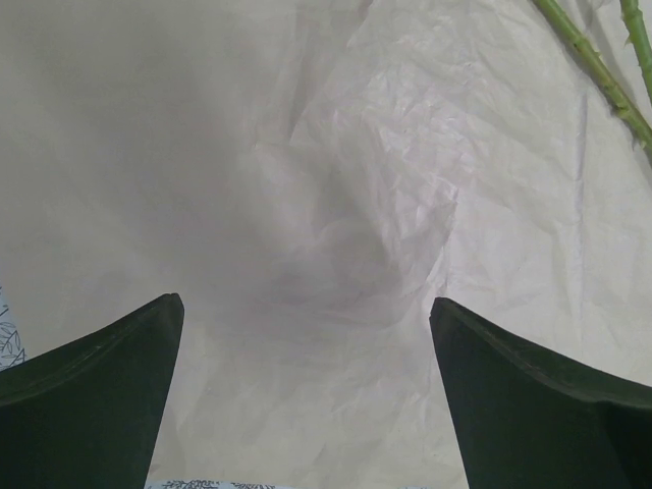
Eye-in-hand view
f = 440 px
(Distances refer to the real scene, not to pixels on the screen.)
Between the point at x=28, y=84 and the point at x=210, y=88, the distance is 72 millimeters.
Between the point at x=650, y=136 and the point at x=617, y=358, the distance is 106 millimeters.
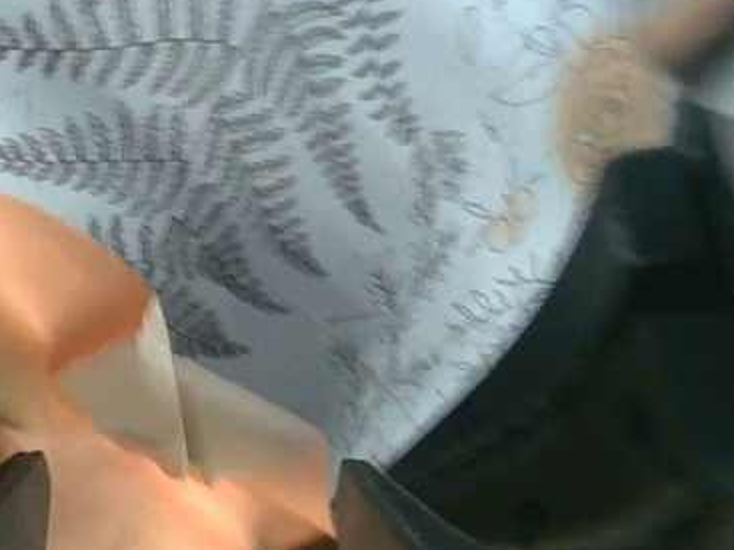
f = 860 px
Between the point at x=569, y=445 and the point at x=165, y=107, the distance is 97 millimeters.
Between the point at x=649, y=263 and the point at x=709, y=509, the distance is 32 millimeters.
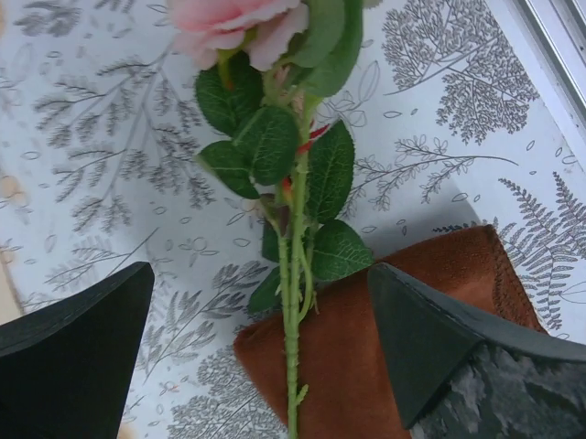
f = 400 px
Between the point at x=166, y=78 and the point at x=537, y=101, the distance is 191 millimeters.
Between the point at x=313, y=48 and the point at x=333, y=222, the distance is 87 millimeters.
